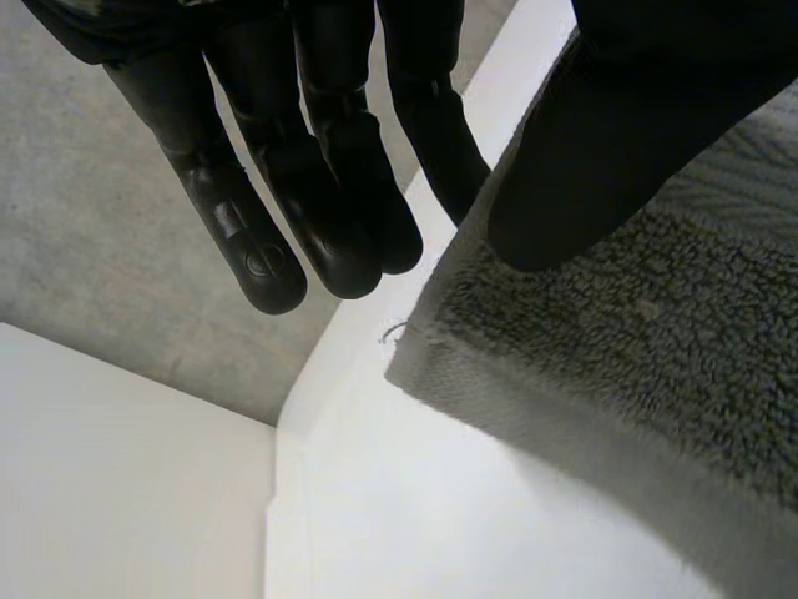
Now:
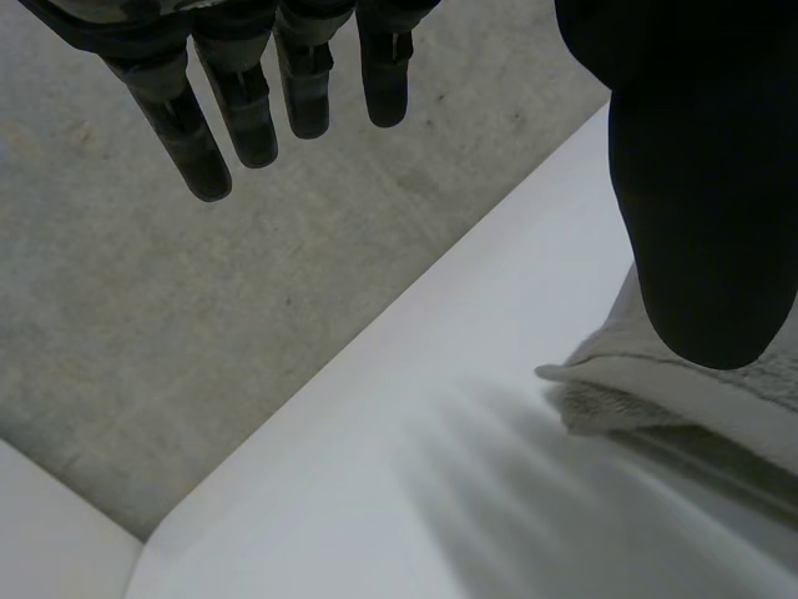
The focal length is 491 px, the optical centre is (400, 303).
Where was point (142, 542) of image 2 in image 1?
[273, 426]
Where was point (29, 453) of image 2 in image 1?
[132, 368]
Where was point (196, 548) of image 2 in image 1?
[329, 412]
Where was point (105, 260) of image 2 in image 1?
[118, 138]
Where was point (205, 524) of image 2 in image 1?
[329, 389]
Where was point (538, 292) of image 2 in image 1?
out of view
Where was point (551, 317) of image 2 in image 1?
out of view
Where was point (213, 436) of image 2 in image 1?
[306, 305]
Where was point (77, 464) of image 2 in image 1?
[182, 368]
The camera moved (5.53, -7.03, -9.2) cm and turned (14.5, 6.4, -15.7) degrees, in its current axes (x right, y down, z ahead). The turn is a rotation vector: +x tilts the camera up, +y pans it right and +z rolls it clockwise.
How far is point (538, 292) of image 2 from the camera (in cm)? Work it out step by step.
In image 1: out of view, so can't triangulate
Depth ≈ 40.6 cm
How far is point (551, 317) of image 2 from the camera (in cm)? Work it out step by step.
In image 1: out of view, so can't triangulate
Depth ≈ 36.2 cm
